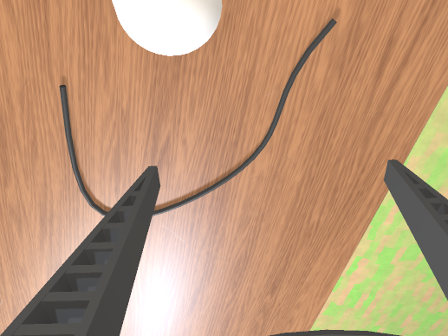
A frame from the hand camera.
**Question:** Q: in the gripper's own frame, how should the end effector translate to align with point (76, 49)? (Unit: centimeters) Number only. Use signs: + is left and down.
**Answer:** 12.0, -1.1

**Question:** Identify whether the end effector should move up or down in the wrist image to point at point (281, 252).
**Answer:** down

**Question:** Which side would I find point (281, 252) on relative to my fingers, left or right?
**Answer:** right

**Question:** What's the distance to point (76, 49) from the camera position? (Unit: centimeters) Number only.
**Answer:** 23.0

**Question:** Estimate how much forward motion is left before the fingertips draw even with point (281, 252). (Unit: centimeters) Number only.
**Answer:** 13.5

